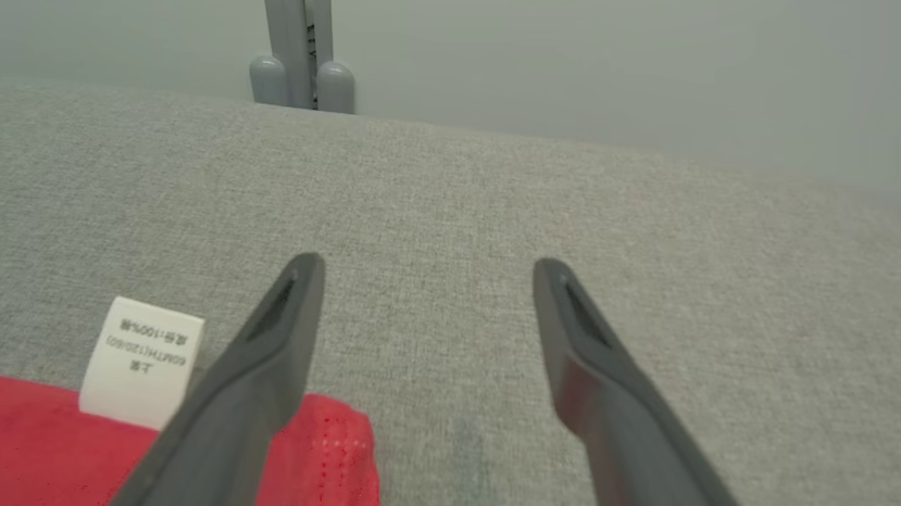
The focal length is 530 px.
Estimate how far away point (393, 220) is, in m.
0.216
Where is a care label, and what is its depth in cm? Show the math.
Pixel: (149, 337)
Edges: (125, 420), (157, 306)
Size in the image = √((157 − 125)² + (420 − 306)²) = 118 px
True size ≈ 3.0 cm
Depth = focal length × true size ÷ size in the image = 530 × 3.0 ÷ 118 = 13.5 cm
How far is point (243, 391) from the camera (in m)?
0.074
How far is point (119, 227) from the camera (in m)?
0.196
